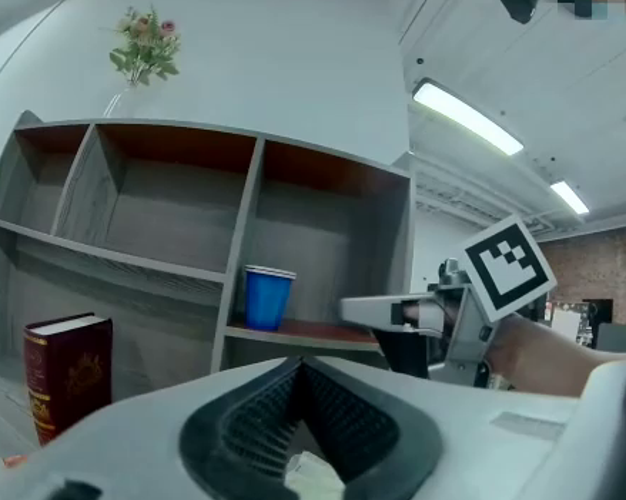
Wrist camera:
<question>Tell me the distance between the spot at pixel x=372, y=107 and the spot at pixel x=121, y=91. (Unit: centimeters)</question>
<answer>About 58.8 cm</answer>
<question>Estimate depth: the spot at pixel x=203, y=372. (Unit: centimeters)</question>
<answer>About 33.5 cm</answer>
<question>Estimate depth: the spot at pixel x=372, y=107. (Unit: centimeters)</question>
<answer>About 50.1 cm</answer>
